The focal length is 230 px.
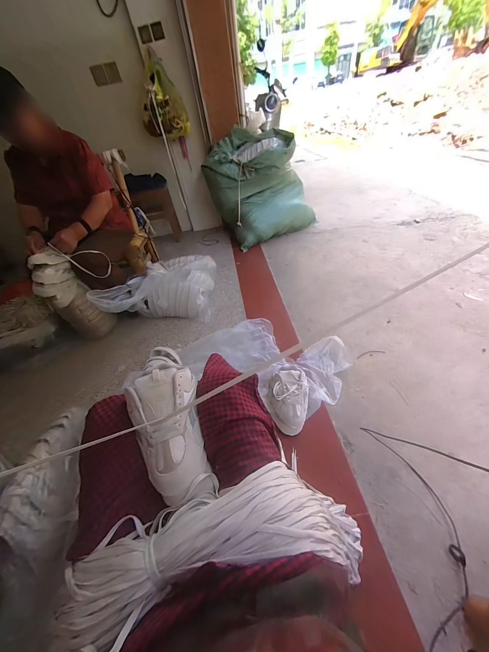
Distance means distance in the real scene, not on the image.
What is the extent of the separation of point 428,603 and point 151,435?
731mm

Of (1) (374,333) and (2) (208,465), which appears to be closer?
(2) (208,465)

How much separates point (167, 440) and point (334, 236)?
1.917m

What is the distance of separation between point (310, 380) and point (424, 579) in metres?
0.542

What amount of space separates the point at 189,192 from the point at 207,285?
1.002m

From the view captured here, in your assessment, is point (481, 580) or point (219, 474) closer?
point (219, 474)

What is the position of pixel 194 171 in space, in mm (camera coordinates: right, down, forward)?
(-383, -1180, 1788)

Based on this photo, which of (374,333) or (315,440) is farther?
(374,333)

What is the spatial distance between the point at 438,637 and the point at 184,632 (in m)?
0.619

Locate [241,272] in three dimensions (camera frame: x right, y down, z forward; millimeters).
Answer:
(-20, -352, 1543)

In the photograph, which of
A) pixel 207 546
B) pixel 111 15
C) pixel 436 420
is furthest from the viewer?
pixel 111 15

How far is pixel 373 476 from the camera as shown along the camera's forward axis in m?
0.702

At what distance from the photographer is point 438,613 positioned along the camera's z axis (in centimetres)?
51.0

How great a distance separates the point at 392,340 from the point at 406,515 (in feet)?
2.233

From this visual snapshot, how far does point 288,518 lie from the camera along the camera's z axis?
31.4 cm

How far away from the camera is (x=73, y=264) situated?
3.471 ft

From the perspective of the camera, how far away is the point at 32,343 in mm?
1151

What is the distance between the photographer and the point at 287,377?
82.1 centimetres

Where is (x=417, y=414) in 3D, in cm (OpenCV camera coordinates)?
(62.4, 31.8, 84.1)

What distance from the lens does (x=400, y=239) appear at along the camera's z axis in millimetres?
1771

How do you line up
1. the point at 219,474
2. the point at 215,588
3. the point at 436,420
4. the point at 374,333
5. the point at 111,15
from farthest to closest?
the point at 111,15
the point at 374,333
the point at 436,420
the point at 219,474
the point at 215,588

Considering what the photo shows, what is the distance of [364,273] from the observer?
1.419 metres

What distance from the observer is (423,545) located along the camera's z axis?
1.953 ft
